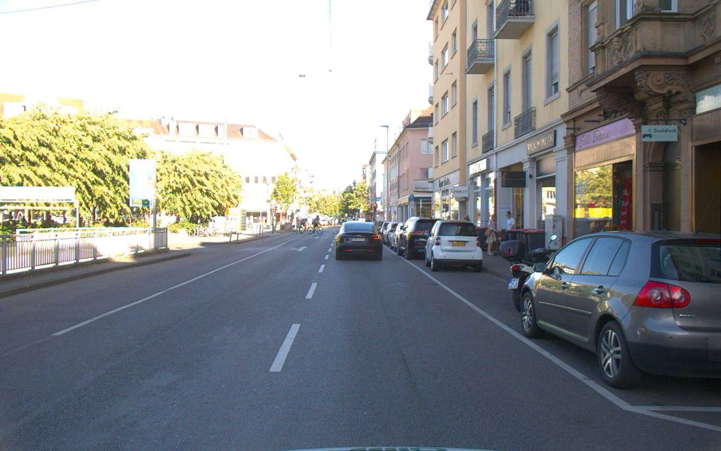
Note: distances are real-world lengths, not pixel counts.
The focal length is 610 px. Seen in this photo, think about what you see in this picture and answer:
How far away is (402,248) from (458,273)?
948cm

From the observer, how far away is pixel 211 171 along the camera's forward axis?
52.2 meters

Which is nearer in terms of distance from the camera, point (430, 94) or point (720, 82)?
point (720, 82)

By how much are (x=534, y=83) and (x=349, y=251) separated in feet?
30.1

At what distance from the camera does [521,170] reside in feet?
77.3

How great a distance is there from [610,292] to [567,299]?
875 millimetres

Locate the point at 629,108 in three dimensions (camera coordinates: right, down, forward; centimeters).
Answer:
(614, -252, 1413)

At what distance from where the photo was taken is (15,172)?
29024 millimetres

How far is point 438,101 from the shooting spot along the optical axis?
4610cm

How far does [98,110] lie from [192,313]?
33.2m

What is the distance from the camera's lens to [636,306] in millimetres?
5662

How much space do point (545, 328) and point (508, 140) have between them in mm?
18907

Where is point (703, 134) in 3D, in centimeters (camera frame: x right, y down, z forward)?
(653, -162, 1177)

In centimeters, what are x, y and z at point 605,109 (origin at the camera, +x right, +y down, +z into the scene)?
(618, -276, 1567)

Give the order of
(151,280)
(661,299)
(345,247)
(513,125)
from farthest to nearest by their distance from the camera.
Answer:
(513,125), (345,247), (151,280), (661,299)

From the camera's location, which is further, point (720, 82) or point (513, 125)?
point (513, 125)

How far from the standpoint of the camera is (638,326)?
5567 mm

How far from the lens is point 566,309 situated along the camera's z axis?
7.25m

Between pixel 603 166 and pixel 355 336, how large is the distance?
1201 cm

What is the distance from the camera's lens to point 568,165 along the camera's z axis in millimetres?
19110

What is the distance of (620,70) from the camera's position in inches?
513

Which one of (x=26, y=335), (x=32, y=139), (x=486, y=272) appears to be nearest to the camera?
(x=26, y=335)

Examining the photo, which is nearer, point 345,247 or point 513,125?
point 345,247
